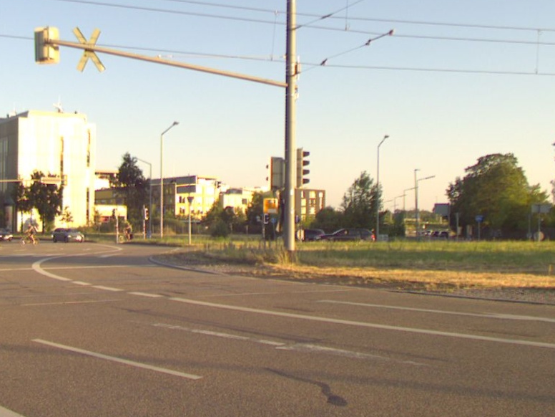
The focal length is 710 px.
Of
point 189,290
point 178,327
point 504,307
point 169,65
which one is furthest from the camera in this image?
point 169,65

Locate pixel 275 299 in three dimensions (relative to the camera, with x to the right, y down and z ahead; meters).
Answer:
(-0.07, 1.64, 13.43)

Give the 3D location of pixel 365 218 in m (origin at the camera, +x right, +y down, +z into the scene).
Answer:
(9.07, 1.13, 80.45)

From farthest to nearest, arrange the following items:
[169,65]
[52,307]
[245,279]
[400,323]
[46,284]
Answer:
1. [169,65]
2. [245,279]
3. [46,284]
4. [52,307]
5. [400,323]

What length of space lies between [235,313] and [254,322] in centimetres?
120

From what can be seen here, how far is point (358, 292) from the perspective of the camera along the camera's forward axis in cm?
1472

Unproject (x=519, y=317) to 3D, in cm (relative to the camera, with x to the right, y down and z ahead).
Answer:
(348, 156, 1142)

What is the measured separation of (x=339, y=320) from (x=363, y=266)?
12072mm

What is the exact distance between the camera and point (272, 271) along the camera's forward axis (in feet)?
66.6

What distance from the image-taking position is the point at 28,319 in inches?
399

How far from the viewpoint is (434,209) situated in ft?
262

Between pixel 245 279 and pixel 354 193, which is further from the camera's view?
pixel 354 193

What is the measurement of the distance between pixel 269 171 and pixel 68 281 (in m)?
7.43

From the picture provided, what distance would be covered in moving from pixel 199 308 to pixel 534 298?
6.06m

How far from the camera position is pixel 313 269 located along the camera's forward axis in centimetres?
2118

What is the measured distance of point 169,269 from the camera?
2200cm

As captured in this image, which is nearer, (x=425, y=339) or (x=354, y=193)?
(x=425, y=339)

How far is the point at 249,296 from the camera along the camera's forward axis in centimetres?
1362

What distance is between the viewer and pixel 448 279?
17780 millimetres

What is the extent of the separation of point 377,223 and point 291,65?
5218 centimetres

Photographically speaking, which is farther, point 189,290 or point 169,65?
point 169,65

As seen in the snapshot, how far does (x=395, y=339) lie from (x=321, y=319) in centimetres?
177

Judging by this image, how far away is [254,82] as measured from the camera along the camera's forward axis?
837 inches
